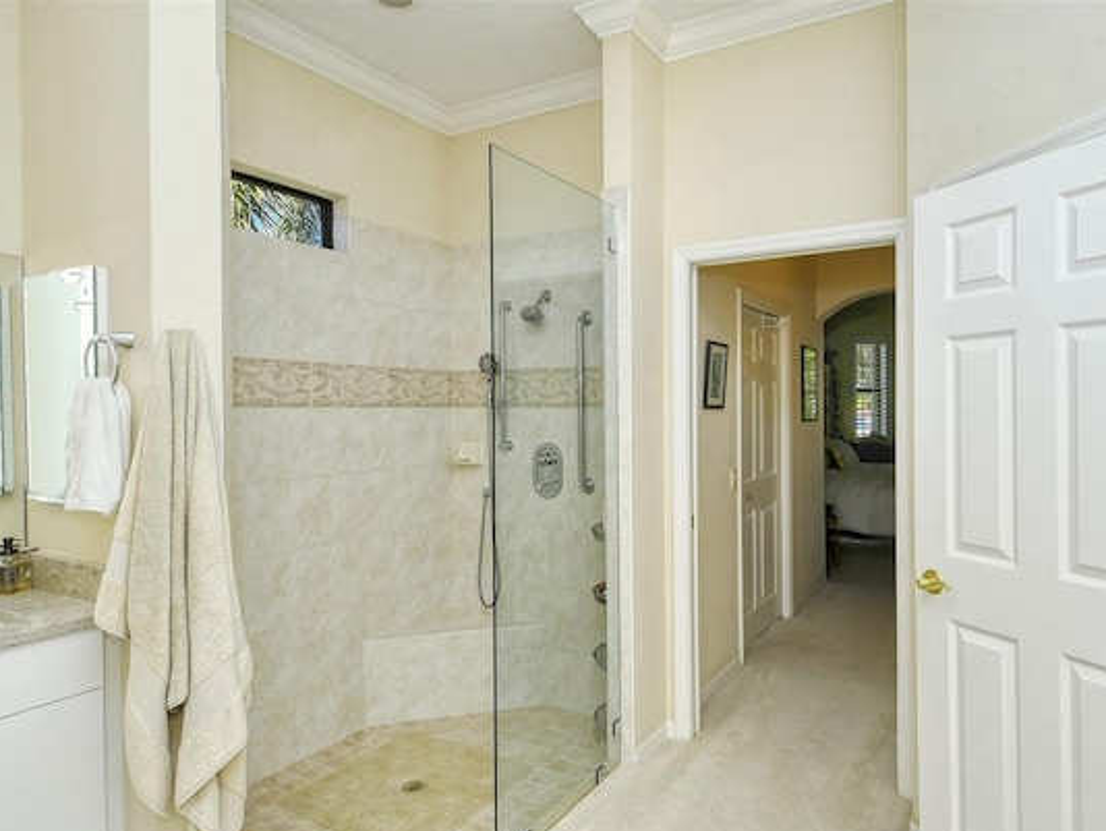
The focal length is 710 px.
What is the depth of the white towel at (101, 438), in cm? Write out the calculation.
Opposite edges: (103, 376), (94, 513)
Actual span ≈ 35.4 cm
Span in pixels = sqrt((103 - 94)^2 + (513 - 376)^2) = 137 px
Distance from the camera = focal length * actual span / span in pixels = 710 * 35.4 / 137 = 183.5 cm
